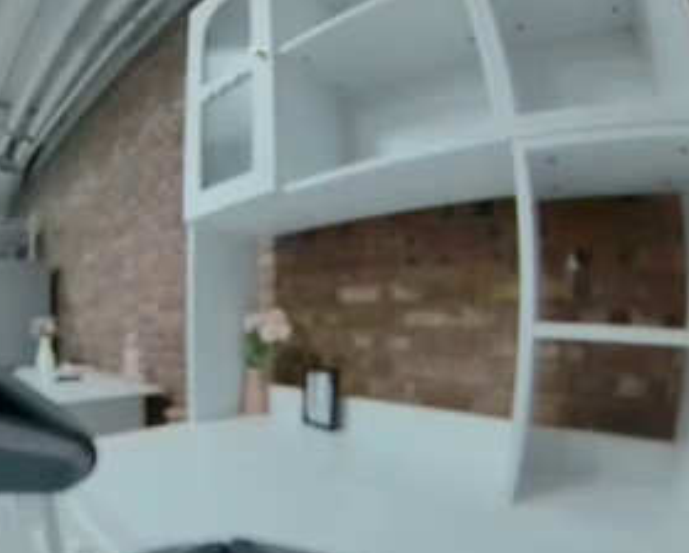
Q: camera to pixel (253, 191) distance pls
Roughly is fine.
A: 75 centimetres
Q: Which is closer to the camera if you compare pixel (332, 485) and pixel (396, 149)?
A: Pixel (332, 485)
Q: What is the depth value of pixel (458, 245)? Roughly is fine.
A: 86 centimetres
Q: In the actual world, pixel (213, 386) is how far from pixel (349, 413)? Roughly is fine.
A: 35 centimetres
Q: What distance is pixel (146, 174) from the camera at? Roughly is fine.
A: 157 centimetres
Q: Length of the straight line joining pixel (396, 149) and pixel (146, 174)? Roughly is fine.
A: 123 centimetres
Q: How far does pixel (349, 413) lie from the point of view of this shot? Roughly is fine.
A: 84 centimetres
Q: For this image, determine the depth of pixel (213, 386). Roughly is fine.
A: 88 centimetres
